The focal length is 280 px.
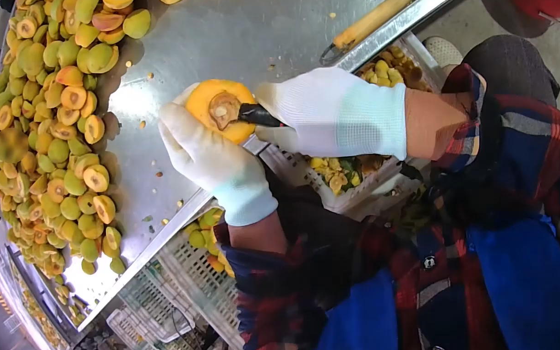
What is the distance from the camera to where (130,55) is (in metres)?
0.448

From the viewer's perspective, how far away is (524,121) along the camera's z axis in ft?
0.506

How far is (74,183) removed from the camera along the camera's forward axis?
0.539m

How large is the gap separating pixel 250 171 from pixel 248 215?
0.137 ft

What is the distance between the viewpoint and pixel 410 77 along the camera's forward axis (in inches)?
18.97

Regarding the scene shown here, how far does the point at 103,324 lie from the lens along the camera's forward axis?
173.4cm

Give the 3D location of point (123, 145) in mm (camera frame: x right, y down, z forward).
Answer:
(-328, -67, 523)

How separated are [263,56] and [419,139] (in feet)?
0.829

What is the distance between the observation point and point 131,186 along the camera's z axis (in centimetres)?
55.2

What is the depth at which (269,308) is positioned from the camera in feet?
0.976

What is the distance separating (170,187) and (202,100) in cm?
29.9

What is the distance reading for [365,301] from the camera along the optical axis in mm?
236

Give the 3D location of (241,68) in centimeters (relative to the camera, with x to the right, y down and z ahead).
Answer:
(-5.6, -15.3, 38.3)

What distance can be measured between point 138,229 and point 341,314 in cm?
51.8

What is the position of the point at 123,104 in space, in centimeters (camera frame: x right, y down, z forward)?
(-31.2, -14.5, 48.8)

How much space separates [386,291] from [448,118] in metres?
0.160

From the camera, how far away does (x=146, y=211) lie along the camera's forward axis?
556 mm

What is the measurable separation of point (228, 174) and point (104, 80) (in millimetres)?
458
